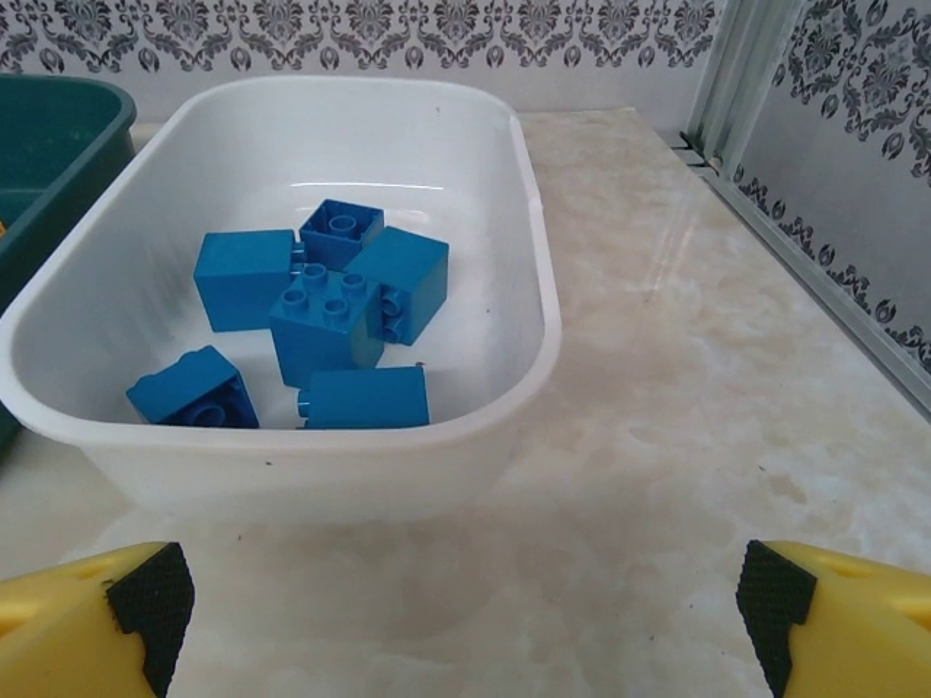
> how much do we shift the wrist sideways to center the fingers on the blue brick @ (325, 323)
(Unit: cm) A rough figure will do.
5 cm left
> From the fingertips, how would one move along the gripper's axes to arrive at the white container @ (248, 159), in cm? A rough figure will do.
12 cm left, 3 cm up, 26 cm forward
> If the gripper moves 5 cm in the direction it points, is it still short of the blue brick @ (325, 323), or not? Yes or no?
yes
> Check whether the small blue lego @ (376, 399) sits less than 8 cm away from the jaw tips. Yes or no?
no
